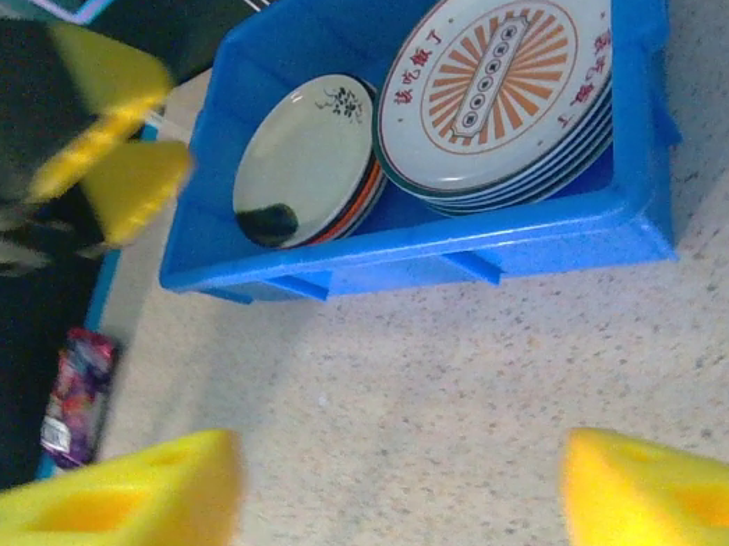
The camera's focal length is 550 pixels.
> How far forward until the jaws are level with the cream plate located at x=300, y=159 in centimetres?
37.6 cm
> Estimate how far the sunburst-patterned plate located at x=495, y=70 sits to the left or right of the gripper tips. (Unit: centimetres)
right: 6.3 cm
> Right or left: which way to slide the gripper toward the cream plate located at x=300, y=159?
left
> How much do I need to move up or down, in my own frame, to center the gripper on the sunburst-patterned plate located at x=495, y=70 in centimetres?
up: 2.4 cm
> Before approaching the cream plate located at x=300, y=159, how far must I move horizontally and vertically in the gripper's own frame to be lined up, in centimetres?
left: 8.0 cm and down: 5.8 cm
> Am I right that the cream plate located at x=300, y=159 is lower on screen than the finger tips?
no
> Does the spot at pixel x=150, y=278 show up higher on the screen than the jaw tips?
yes
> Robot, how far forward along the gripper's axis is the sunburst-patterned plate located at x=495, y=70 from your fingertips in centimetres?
29.5 cm
